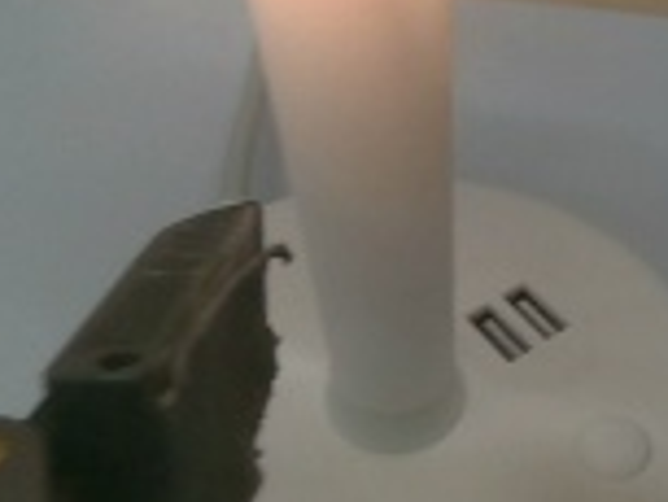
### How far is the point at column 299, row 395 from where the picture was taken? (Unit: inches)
6.7 inches, roughly.

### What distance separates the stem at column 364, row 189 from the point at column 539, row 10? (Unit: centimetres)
Close to 20.5 centimetres.

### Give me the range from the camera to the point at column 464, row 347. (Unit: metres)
About 0.173 metres from the camera.

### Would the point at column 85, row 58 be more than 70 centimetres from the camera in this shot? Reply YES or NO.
NO

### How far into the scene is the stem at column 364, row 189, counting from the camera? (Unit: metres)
Looks like 0.119 metres.

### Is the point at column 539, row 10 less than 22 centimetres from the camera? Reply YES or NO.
NO

